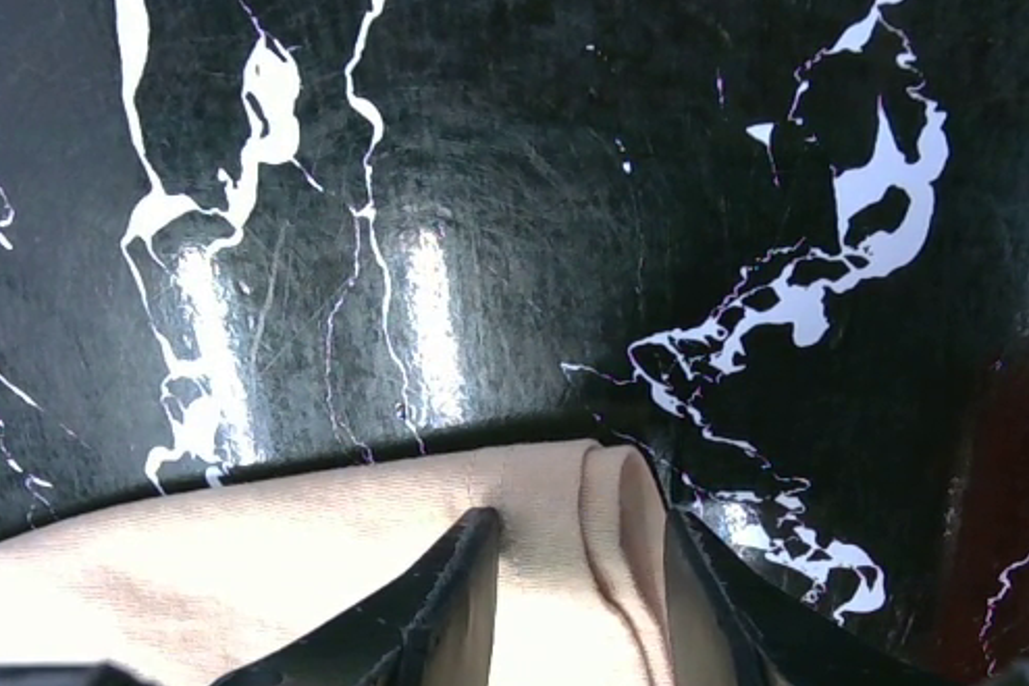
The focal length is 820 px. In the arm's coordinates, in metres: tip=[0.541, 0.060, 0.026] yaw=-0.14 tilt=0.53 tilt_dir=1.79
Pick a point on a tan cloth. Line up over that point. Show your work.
Tan cloth: pixel (186, 587)
Going straight down, the gripper lands at: (585, 512)
Offset right in the image ≈ -0.091 m
Offset up in the image ≈ -0.027 m
Image right, in the arm's axes = (cos(yaw), sin(yaw)) = (cos(-0.14), sin(-0.14)) = (0.990, -0.140)
Image up, in the arm's axes = (-sin(yaw), cos(yaw)) = (0.140, 0.990)
Move = offset right * image right + offset up * image up = -0.091 * (0.990, -0.140) + (-0.027) * (0.140, 0.990) = (-0.094, -0.014) m
New position = tip + move = (0.541, 0.060) + (-0.094, -0.014) = (0.447, 0.046) m
Length of the move = sqrt((-0.094)^2 + (-0.014)^2) = 0.095 m
Already lined up (within 0.02 m)? 0.095 >= 0.02, so no
